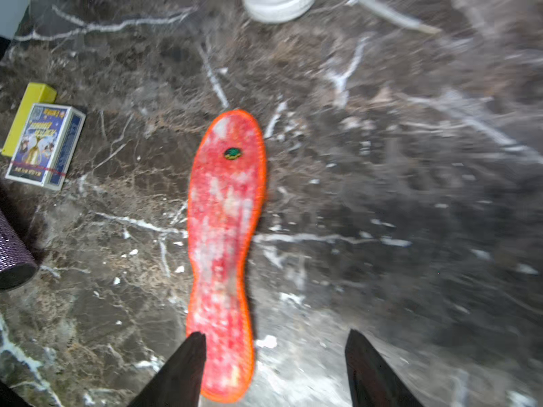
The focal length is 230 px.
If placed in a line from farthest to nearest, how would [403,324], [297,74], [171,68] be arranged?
[171,68] → [297,74] → [403,324]

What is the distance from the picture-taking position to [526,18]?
0.629 ft

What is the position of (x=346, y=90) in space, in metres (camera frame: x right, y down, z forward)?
(0.070, -0.097, 0.214)

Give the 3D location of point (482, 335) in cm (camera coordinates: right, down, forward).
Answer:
(14.8, 8.7, 15.6)

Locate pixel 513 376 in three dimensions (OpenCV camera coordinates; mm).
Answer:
(162, 108, 148)

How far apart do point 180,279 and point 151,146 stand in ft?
0.450

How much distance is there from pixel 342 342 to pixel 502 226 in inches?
5.66

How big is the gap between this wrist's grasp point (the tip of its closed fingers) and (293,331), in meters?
0.101

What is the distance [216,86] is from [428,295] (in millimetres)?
264

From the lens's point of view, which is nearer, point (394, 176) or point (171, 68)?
point (394, 176)

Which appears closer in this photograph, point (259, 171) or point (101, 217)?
point (259, 171)

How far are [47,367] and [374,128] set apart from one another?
0.380 meters

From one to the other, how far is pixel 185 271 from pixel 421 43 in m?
0.290

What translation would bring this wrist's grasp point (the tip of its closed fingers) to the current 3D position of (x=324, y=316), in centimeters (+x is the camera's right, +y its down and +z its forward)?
(4.1, 3.1, 8.7)

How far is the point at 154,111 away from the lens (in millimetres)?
258

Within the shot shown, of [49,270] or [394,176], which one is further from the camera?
[49,270]

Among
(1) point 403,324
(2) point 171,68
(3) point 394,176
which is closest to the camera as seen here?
(1) point 403,324

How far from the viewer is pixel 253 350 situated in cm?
18.7

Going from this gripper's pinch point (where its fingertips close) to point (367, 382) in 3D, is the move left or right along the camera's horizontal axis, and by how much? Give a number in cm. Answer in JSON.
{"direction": "right", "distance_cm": 2.9}

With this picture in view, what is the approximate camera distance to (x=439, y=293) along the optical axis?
166 millimetres

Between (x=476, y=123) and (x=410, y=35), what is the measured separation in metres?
0.095

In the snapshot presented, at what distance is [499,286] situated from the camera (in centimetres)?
16.0

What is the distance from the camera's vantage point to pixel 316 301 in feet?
0.604

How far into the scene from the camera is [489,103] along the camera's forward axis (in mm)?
185

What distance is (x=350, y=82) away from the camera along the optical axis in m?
0.214

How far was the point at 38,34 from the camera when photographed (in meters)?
0.331

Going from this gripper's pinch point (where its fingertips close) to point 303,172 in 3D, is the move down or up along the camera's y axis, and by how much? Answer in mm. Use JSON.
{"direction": "up", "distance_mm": 79}
